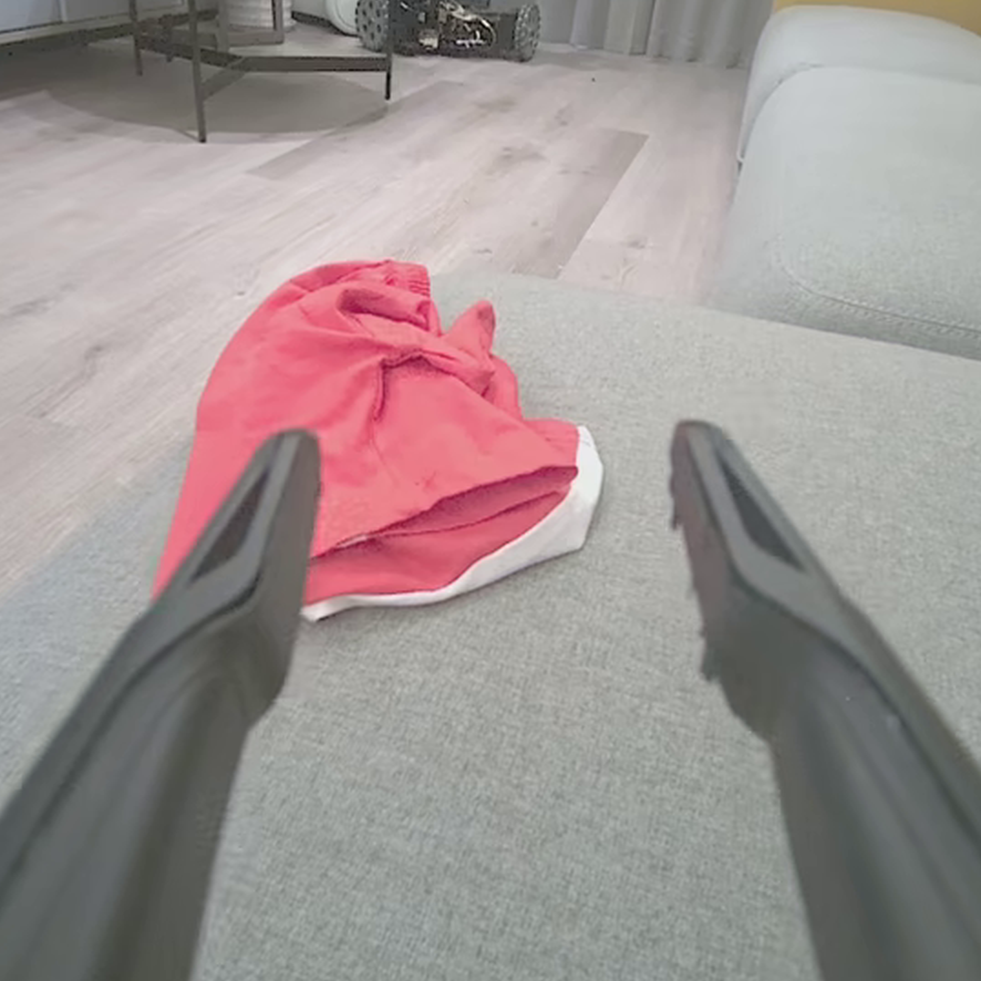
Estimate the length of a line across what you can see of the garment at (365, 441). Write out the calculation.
Real size ≈ 16.4 cm
Endpoints: (200, 408), (598, 489)
Apparent size = √((598 − 200)² + (489 − 408)²) = 406 px
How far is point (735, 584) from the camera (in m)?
0.078
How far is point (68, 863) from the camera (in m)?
0.061
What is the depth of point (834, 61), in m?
1.683
